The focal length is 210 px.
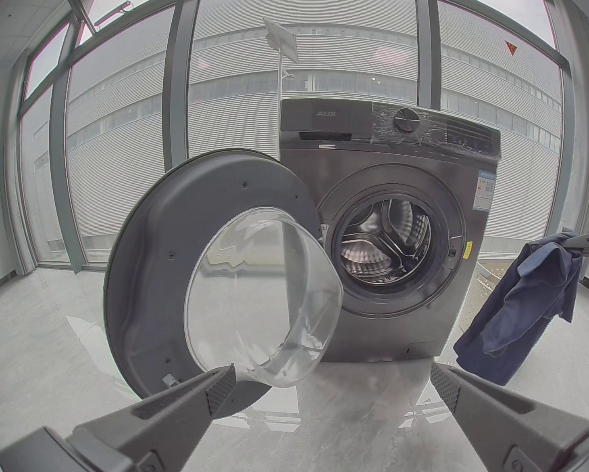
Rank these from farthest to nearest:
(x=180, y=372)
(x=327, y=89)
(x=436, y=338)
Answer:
(x=327, y=89), (x=436, y=338), (x=180, y=372)

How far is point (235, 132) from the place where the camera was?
121.8cm

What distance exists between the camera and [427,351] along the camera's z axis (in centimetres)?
60.9

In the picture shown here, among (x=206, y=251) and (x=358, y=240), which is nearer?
(x=206, y=251)

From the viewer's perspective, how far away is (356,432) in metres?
0.421

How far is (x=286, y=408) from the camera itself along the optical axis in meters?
0.527

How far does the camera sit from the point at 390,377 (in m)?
0.588

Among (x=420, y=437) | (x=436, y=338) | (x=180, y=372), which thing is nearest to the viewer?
(x=180, y=372)

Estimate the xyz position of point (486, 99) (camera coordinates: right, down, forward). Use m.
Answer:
(1.216, -0.980, 0.909)

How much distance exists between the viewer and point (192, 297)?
8.88 inches

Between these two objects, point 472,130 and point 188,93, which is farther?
point 188,93

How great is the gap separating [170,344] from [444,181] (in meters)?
0.625

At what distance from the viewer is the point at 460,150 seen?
404 millimetres

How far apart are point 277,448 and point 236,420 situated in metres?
0.156

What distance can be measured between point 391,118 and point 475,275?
0.743 meters

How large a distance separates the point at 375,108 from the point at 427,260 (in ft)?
1.475

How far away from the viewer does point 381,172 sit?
470 millimetres

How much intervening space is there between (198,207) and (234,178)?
0.061 m

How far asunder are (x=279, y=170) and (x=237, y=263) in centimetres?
15.9

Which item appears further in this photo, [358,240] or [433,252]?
[358,240]

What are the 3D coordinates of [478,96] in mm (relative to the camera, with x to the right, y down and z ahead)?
(1146, -978, 920)

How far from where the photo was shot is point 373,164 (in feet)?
1.524

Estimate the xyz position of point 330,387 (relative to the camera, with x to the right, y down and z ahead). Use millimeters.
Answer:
(108, 506, 589)
